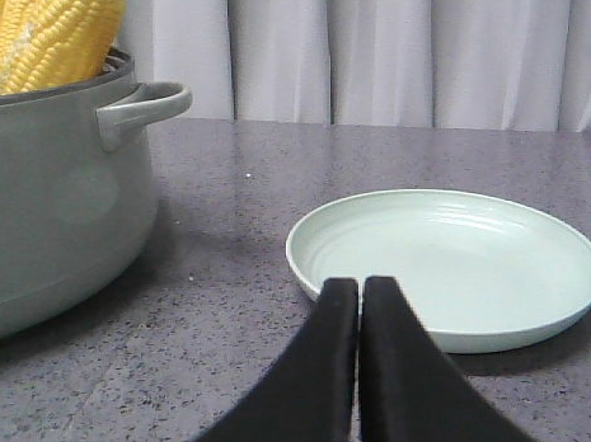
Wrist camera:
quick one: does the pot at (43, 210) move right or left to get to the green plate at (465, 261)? right
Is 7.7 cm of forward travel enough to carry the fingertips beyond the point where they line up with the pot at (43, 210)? no
